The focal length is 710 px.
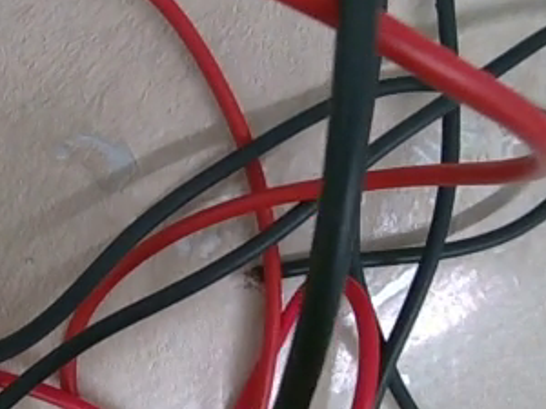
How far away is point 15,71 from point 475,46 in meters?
0.090

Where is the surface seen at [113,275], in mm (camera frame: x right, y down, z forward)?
(-29, 13, 128)

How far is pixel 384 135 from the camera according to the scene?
139 millimetres

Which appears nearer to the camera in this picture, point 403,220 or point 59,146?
point 59,146

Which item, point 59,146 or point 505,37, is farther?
point 505,37

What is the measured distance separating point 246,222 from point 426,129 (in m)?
0.041

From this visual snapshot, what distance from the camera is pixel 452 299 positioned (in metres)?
0.154

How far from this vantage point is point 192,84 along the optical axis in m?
0.131

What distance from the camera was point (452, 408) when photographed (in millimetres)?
157

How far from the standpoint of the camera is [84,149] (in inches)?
4.96

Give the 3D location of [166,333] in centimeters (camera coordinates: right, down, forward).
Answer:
(-2.0, 2.5, 13.5)

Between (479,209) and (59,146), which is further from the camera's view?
(479,209)

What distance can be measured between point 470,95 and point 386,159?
0.081m

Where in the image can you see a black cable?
(348,129)

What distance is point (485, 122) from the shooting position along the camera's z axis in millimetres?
152

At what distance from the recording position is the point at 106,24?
0.125 m

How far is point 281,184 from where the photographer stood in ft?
0.455

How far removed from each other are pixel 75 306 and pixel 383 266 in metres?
0.062
